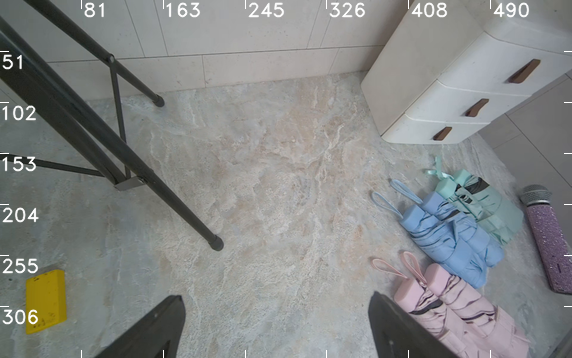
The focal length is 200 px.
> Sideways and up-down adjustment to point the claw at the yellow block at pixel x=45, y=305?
Shift 278 mm left and 136 mm down.
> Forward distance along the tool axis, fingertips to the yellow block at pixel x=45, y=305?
About 92 mm, forward only.
